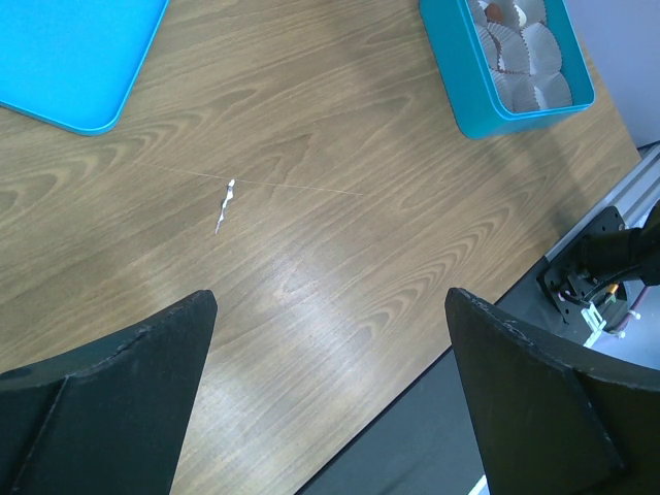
<question>In photo terms, if a rope tied to the small white scrap at column 230, row 186 is pulled leftwards, does the small white scrap at column 230, row 186 move toward the centre or away from the centre?</question>
<answer>away from the centre</answer>
<question>During a left-to-right gripper sweep in the camera's view, is the small white scrap at column 230, row 186 reached after or before the gripper's present spot?</question>
<answer>before</answer>
